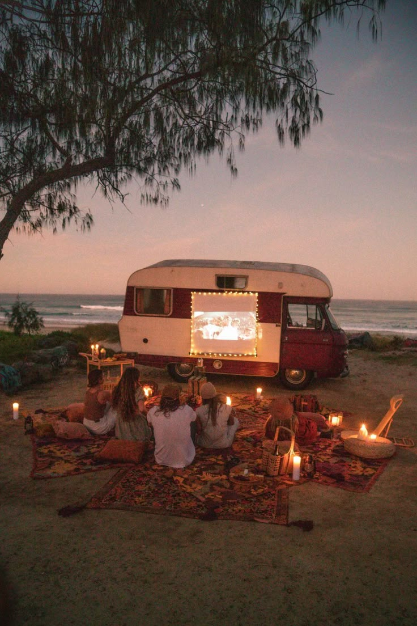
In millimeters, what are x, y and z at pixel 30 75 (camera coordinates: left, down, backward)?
(2979, -3986, -7602)

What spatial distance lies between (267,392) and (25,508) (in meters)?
6.90

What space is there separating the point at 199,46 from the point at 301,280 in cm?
540

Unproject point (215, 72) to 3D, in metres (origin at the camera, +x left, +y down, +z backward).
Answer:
(-0.11, -4.04, -7.62)

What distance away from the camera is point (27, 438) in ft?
23.0

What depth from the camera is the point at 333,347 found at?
416 inches

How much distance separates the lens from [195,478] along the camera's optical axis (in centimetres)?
553

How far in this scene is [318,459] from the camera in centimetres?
635

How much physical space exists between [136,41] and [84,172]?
8.27ft

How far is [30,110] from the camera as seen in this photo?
25.8 ft

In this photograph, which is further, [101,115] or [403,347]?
[403,347]

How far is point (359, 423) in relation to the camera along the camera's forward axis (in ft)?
27.3

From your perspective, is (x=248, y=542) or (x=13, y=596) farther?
(x=248, y=542)

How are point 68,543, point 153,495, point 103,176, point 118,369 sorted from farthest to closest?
point 118,369, point 103,176, point 153,495, point 68,543

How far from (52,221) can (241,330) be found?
194 inches

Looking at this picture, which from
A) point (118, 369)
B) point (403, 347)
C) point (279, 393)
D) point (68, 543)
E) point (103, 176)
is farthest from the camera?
point (403, 347)

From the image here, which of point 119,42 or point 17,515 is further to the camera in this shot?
point 119,42

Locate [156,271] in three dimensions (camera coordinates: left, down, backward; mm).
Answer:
(1302, -1032, -11383)

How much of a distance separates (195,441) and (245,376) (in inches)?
247

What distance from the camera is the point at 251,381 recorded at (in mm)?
11977

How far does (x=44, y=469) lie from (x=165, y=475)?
1.59 m

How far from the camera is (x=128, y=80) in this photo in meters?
7.64

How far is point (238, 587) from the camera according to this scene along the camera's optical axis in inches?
137
